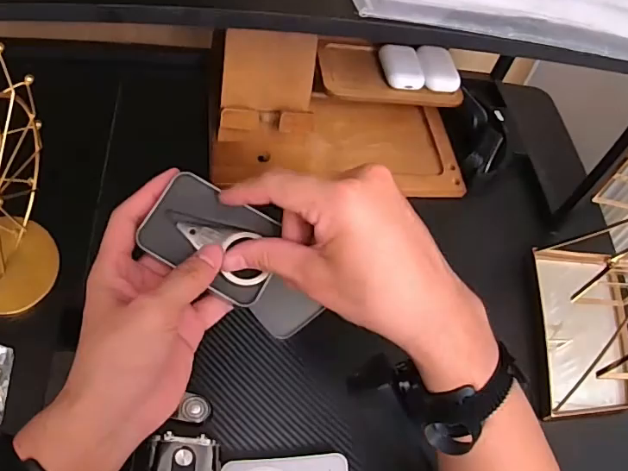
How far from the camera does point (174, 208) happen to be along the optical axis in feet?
1.081

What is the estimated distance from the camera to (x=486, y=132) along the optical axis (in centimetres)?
59.4

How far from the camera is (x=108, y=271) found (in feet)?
0.984

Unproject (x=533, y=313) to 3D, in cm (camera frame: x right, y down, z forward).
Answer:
(23.1, 8.7, 51.3)

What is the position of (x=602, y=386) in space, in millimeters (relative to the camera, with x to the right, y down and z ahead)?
(307, 166, 475)

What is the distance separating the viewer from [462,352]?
0.281 m

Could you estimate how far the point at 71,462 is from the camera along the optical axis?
252mm

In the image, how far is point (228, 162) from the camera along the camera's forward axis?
0.509m

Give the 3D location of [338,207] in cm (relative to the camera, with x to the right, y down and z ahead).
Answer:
(1.3, -1.4, 26.8)

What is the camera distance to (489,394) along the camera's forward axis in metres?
0.291

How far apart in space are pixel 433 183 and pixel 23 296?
42.0 centimetres

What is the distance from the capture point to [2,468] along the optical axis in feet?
0.793

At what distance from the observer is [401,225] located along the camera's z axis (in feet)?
0.909
